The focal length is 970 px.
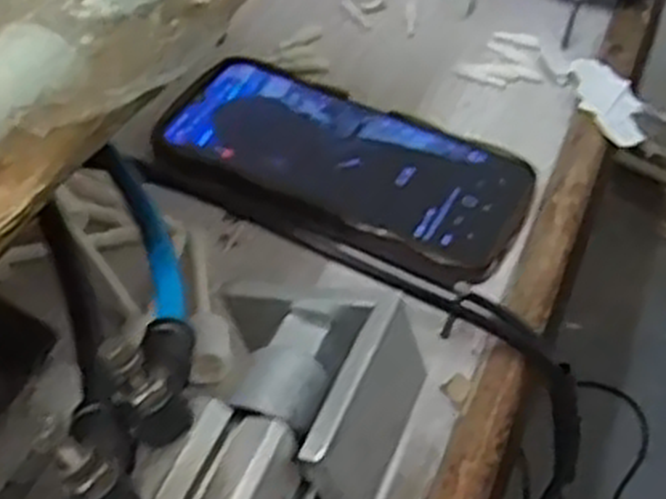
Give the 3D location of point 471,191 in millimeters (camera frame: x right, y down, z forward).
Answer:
(62, -26, 440)

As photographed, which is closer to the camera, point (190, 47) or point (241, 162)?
point (190, 47)

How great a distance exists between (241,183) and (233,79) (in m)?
0.07

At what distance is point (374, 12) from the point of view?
544mm

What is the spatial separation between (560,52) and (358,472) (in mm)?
329

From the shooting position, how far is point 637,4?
560mm

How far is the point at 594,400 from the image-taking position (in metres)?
1.29

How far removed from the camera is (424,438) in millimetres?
355

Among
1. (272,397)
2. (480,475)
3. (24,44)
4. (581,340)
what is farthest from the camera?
(581,340)

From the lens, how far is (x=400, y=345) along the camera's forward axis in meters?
0.28

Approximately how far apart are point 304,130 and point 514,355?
0.15 metres

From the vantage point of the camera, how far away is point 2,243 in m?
0.21

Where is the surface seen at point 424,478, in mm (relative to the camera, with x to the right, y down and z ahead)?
(32, 81, 341)

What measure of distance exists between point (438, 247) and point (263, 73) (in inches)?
5.49

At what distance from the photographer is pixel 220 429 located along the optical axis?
0.24 meters

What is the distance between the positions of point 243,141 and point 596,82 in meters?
0.19

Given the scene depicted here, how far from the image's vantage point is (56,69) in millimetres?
232

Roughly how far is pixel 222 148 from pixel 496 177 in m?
0.12

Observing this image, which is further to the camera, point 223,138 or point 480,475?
point 223,138

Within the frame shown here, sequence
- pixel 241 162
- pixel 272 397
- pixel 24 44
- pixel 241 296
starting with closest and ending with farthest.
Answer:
pixel 24 44 → pixel 272 397 → pixel 241 296 → pixel 241 162

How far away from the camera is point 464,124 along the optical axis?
0.48 m

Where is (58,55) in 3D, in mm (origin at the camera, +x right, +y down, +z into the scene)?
(-66, -47, 235)
